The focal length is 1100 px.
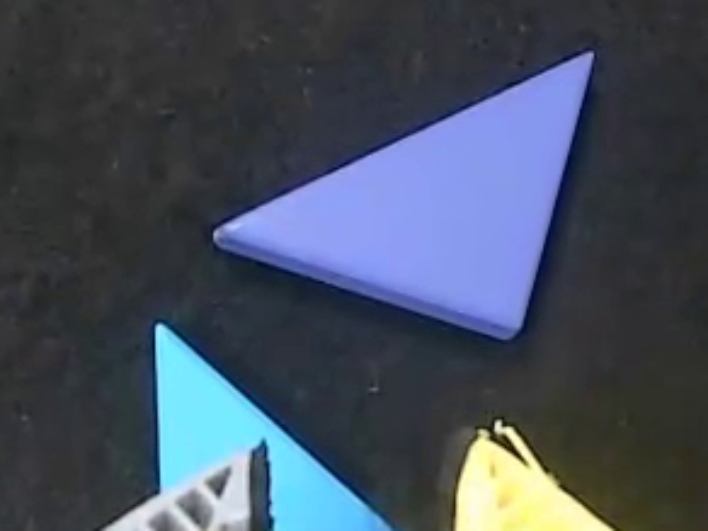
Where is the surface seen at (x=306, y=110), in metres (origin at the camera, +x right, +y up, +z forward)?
(-0.008, 0.025, 0.177)

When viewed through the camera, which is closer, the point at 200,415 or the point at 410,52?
the point at 200,415

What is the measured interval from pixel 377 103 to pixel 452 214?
0.96 inches

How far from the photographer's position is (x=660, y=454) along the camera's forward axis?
168 millimetres

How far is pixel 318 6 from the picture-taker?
0.596 ft

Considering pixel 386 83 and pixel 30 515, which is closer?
pixel 30 515

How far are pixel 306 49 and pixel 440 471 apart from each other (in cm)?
7.0

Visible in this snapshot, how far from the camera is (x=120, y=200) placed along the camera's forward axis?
6.66 inches

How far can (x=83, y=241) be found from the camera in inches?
6.57

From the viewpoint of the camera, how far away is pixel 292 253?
16.3 centimetres

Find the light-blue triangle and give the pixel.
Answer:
[221,437]

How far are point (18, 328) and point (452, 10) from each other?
8.6 centimetres

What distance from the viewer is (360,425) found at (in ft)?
0.54

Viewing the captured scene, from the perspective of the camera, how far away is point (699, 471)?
168 mm

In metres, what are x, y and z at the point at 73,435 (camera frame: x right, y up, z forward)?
(-0.041, -0.025, 0.159)

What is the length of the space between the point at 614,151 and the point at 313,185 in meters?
0.05

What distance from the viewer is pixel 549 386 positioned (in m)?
0.17
